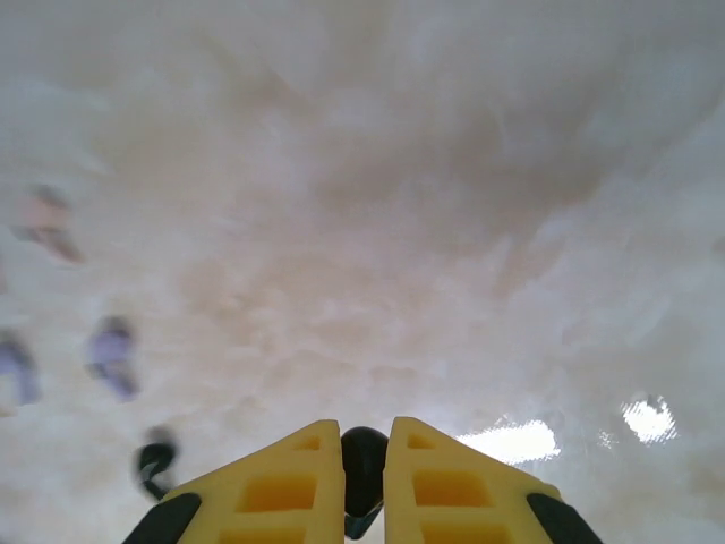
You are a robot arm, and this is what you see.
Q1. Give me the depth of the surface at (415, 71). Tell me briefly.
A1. Around 155 mm.

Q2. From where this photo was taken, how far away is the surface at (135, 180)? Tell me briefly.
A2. Looks like 187 mm.

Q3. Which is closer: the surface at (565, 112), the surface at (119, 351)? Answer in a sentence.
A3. The surface at (565, 112) is closer.

